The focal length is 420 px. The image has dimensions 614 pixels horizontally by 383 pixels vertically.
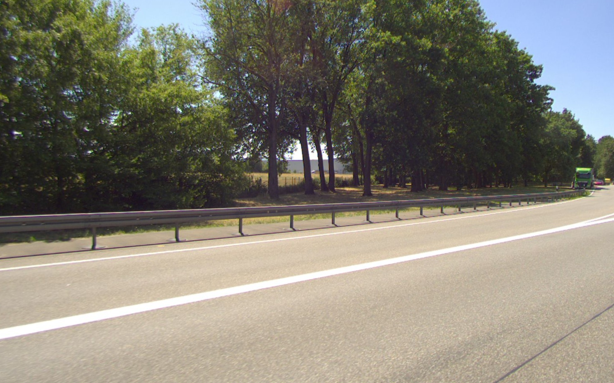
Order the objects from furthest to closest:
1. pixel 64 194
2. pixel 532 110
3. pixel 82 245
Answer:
1. pixel 532 110
2. pixel 64 194
3. pixel 82 245

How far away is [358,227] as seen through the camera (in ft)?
44.3

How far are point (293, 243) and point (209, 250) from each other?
2.12 m

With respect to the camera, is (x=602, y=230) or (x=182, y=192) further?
(x=182, y=192)

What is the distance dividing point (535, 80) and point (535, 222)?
172 feet

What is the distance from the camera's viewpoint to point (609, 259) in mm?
8069

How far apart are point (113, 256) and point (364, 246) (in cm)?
528

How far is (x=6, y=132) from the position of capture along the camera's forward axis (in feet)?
40.3

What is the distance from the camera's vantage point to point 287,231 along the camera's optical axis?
499 inches

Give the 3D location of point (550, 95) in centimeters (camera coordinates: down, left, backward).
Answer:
(-1266, -3331, -5667)

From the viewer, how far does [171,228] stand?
43.6 feet

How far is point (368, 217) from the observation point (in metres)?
16.5

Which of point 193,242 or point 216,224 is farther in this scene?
point 216,224

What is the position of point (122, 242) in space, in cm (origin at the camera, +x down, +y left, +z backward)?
(119, 440, -1002)

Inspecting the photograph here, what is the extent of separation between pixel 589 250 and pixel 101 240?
37.5 feet

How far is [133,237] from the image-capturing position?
1101 centimetres

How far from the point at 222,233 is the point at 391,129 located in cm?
2381

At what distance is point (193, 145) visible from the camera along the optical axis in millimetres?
23649

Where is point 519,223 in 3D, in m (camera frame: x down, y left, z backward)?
(1.09, -7.55, -14.81)

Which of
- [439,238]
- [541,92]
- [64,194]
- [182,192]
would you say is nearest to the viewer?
[439,238]

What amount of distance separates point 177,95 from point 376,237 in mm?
9714

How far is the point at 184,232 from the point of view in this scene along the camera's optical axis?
40.0 feet

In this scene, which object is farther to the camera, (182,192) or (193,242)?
(182,192)
